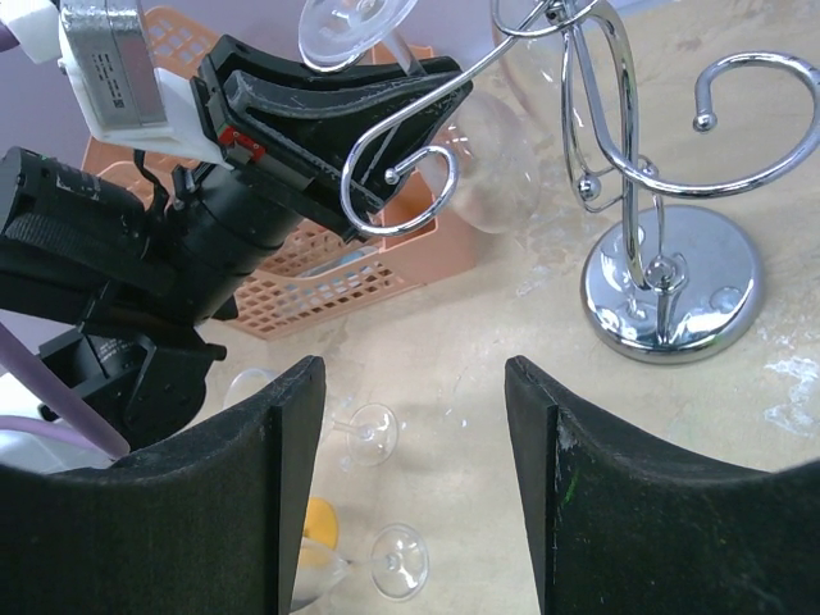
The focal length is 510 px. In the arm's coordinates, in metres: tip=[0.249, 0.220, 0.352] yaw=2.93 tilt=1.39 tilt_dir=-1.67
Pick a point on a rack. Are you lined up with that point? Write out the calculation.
Rack: at (664, 306)
Where the gripper would land, going straight down: (635, 489)
Error right in the image ≈ 0.054 m
Error up in the image ≈ 0.140 m
Image right, in the arm's axes = (cos(yaw), sin(yaw)) = (cos(2.93), sin(2.93)) = (-0.978, 0.210)
Image up, in the arm's axes = (-sin(yaw), cos(yaw)) = (-0.210, -0.978)
Move = error right × image right + error up × image up = 0.054 × (-0.978, 0.210) + 0.140 × (-0.210, -0.978) = (-0.082, -0.126) m
Goal = tip + move = (0.249, 0.220) + (-0.082, -0.126) = (0.167, 0.094) m
Distance to move = √((-0.082)² + (-0.126)²) = 0.150 m
Lined up (within 0.02 m)? 0.150 ≥ 0.02, so no
